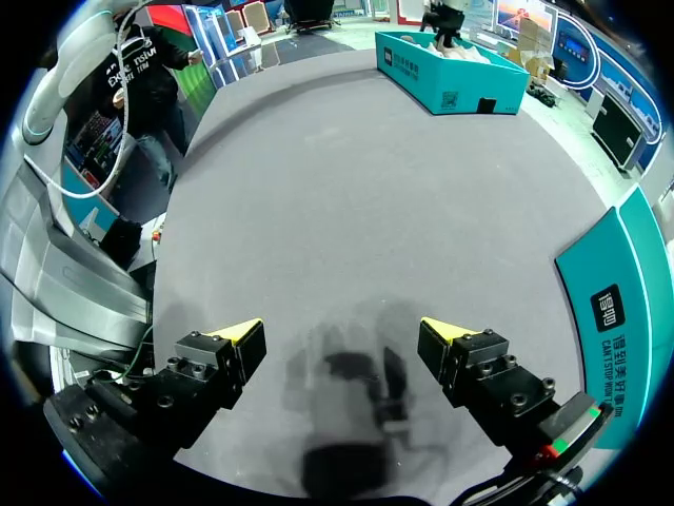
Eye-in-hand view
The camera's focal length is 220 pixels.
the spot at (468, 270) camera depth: 24cm
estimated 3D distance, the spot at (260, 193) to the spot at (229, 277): 14cm
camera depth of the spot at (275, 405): 19cm
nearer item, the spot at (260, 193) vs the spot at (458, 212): the spot at (458, 212)
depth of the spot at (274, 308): 25cm
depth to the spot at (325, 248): 28cm
